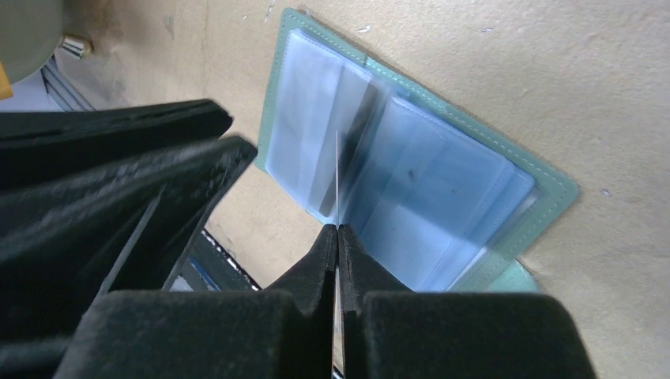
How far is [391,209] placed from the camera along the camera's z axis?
17.1 cm

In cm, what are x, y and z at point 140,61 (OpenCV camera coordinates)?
(-18.9, -12.5, 31.9)

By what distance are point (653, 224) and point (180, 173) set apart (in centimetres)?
15.5

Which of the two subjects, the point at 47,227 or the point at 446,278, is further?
the point at 446,278

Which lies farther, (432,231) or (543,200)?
(432,231)

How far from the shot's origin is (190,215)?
12.5 cm

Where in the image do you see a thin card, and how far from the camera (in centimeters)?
(336, 181), 19.0 centimeters

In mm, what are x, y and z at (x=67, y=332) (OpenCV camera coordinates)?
(-82, 41, 101)

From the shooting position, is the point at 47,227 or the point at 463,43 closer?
the point at 47,227

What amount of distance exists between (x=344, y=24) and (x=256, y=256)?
8.09 inches

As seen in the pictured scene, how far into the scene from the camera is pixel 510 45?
121 mm

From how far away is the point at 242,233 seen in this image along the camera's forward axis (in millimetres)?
300

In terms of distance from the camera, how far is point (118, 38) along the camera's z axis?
0.33m

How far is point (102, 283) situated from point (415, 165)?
4.92 inches

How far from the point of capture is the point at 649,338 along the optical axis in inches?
4.88

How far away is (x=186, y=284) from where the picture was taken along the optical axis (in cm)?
42.5

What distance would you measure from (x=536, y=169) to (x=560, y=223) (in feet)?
0.08

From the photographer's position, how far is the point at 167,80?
0.969 feet
